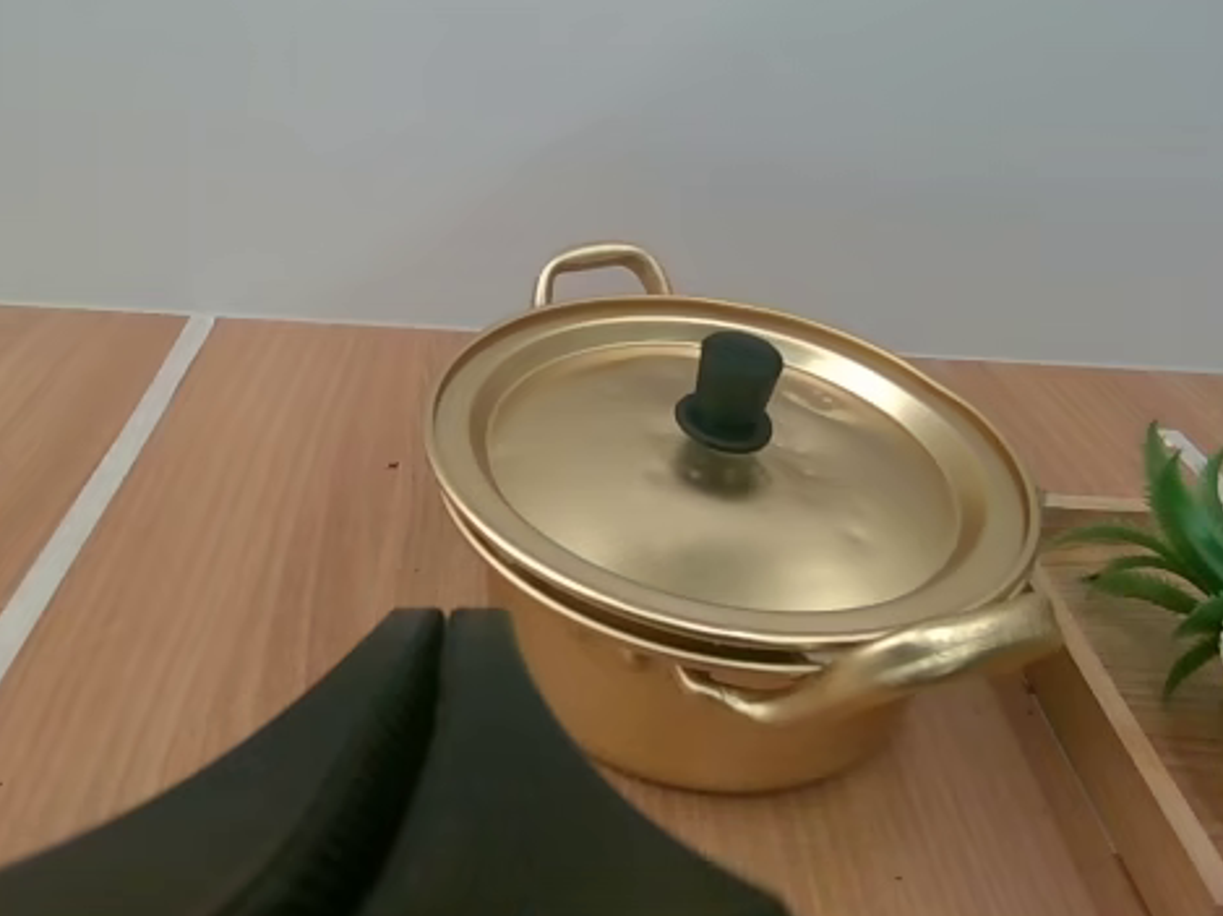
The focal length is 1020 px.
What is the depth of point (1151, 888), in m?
0.250
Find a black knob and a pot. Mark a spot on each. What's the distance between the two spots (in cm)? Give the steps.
Black knob: pixel (739, 364), depth ≈ 27.2 cm
Pot: pixel (744, 531), depth ≈ 25.3 cm
Offset in the image plane ≈ 4.2 cm
Depth offset = 27.2 − 25.3 = 1.9 cm
Straight-line distance = √(offset in the image plane² + depth offset²) = √(4.2² + 1.9²) = 4.6 cm
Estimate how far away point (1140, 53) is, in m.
0.428
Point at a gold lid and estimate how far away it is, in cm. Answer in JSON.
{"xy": [885, 512], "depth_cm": 26.9}
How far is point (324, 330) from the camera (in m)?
0.489
